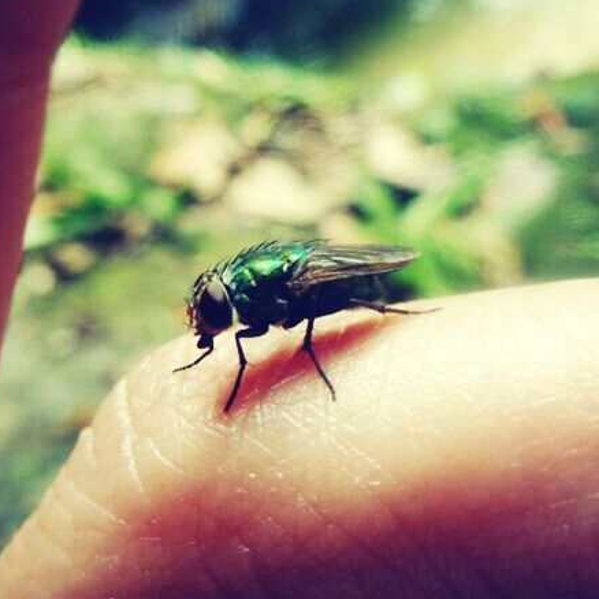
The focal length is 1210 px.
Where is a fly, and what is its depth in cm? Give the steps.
Pixel: (287, 291)
Edges: (192, 322), (416, 256)
Apparent size = sqrt((416 - 192)**2 + (322 - 256)**2) = 234 px
Actual size ~ 1.0 cm
Depth = focal length * actual size / apparent size = 1210 * 1.0 / 234 = 5.2 cm
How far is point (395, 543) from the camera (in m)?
0.05
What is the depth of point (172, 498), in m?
0.05
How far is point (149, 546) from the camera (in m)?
0.05
